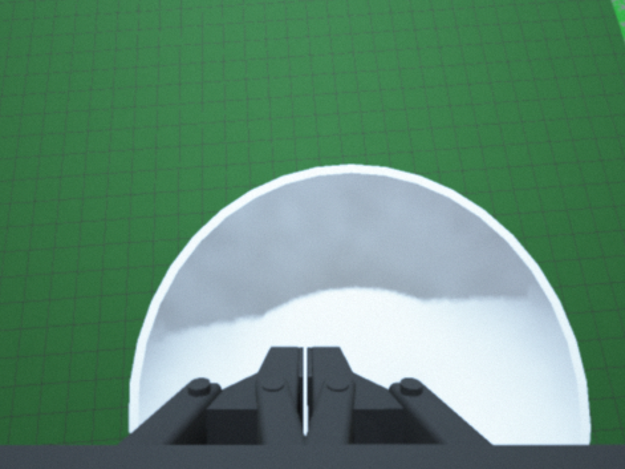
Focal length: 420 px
What's the remaining forward stroke to the bowl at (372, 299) (centimetres)? Format: JSON
=> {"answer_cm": 7.0}
Give the lateral move that would center the gripper on the bowl. Report lengths in centimetres. Format: JSON Positive means right.
=> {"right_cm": 2.9}
How far forward, along the gripper's axis, is the point at (89, 194) from the tips of the jaws (centimetres)? Format: JSON
=> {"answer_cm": 9.0}
Which direction and how far sideways to align the fingertips with the point at (89, 194) (centimetres)? Format: JSON Count right as positive.
=> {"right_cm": -10.2}
